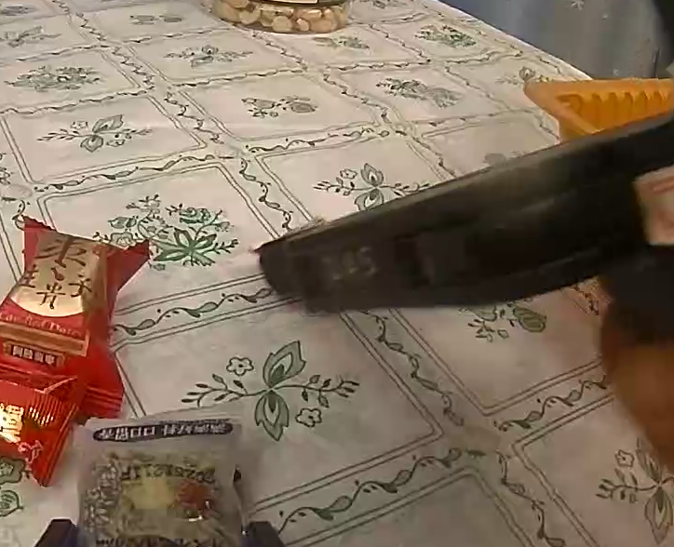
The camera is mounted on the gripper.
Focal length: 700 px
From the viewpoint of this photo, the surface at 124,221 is 10 inches away.
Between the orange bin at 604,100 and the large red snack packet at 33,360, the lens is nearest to the large red snack packet.
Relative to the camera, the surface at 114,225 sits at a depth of 10 inches.
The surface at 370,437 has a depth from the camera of 8 inches.
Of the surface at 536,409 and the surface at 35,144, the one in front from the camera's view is the surface at 536,409.
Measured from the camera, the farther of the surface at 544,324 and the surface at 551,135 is the surface at 551,135.
